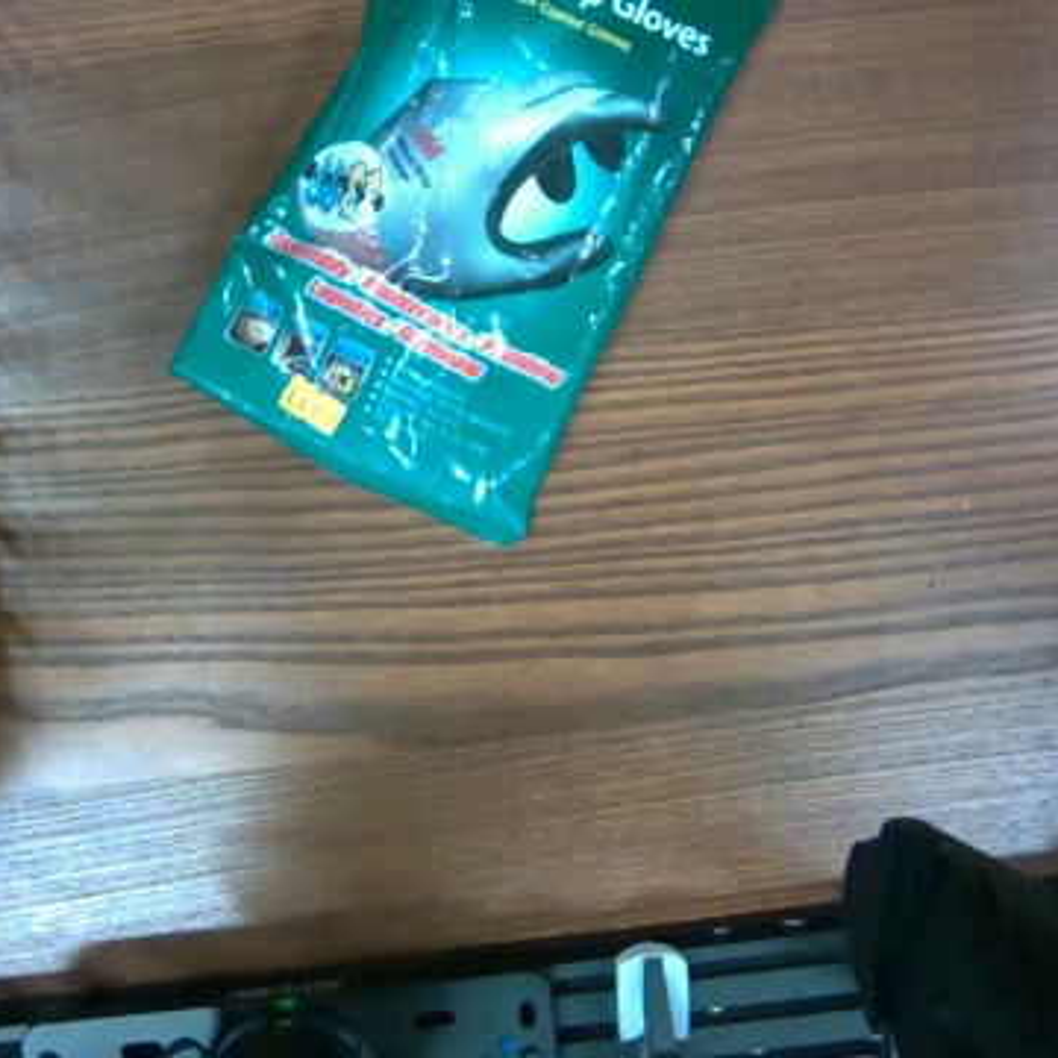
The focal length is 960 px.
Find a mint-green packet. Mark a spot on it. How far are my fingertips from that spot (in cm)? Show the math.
Where the fingertips would meet: pixel (400, 869), depth ≈ 9.5 cm
Mint-green packet: pixel (412, 310), depth ≈ 33.5 cm
Ahead = object depth − fingertip depth = 33.5 − 9.5 = 24.0 cm
Right of the fingertips ≈ 0.2 cm
Down from the fingertips ≈ -11.2 cm
Distance = √(ahead² + right² + down²) = √(24.0² + 0.2² + (-11.2)²) = 26.5 cm
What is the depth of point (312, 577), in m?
0.362
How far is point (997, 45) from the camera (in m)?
0.345
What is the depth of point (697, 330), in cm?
35.4
